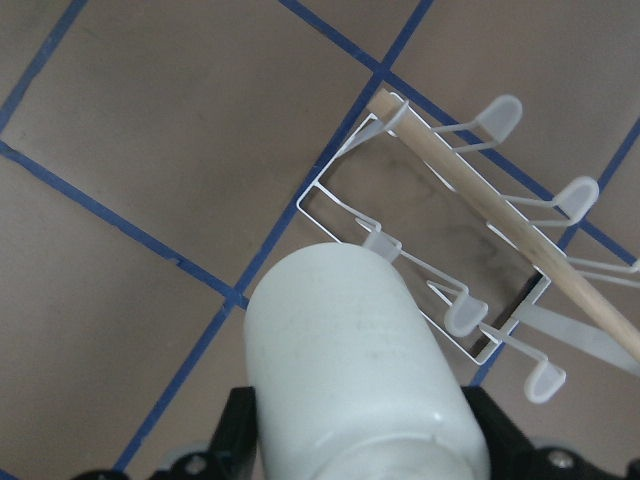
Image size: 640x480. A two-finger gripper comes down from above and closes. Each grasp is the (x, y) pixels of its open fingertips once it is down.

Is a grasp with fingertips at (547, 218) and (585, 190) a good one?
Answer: No

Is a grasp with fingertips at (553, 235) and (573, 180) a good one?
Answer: No

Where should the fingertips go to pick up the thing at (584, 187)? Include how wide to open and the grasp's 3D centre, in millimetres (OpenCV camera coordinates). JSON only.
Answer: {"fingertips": [[556, 176], [588, 216]], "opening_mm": 50, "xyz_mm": [234, -40, 434]}

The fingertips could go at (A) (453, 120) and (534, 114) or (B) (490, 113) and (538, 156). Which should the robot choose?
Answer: A

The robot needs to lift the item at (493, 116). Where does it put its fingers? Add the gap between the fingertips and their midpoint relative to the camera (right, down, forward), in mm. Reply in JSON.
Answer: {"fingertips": [[478, 97], [516, 140]], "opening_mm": 53, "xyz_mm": [158, -109, 420]}

